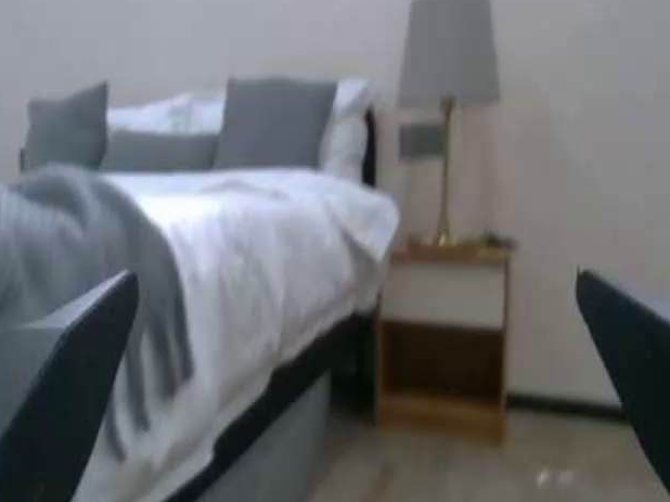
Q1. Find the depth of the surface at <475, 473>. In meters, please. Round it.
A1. approximately 1.4 m

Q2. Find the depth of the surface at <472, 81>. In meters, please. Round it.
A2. approximately 1.6 m

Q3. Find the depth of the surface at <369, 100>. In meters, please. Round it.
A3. approximately 1.9 m

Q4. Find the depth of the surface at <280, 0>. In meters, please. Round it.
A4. approximately 2.1 m

